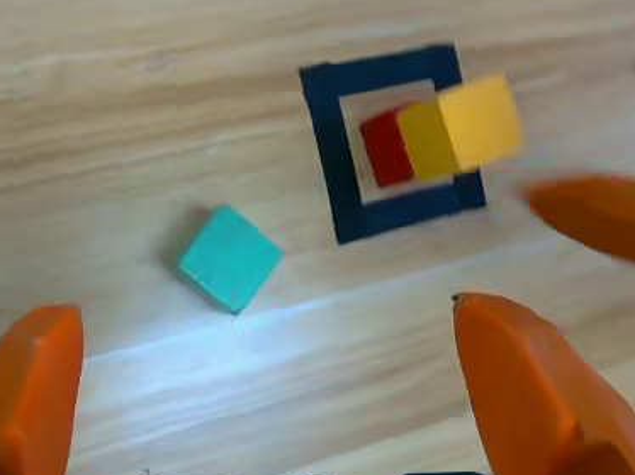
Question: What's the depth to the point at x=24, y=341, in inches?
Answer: 4.4 inches

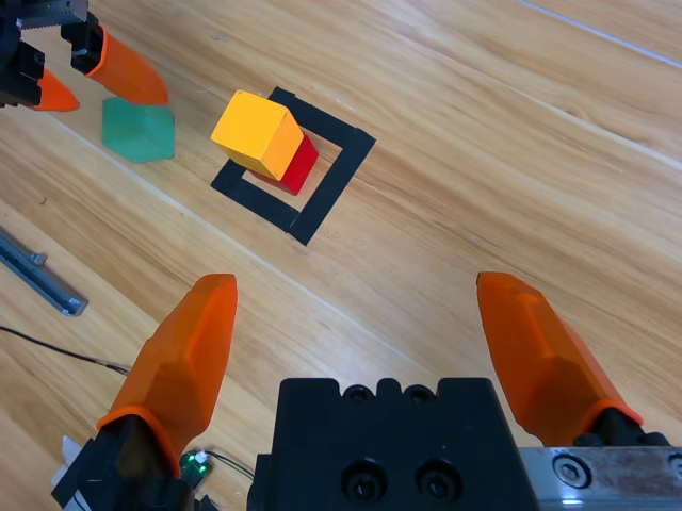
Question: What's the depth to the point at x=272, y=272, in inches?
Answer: 13.1 inches

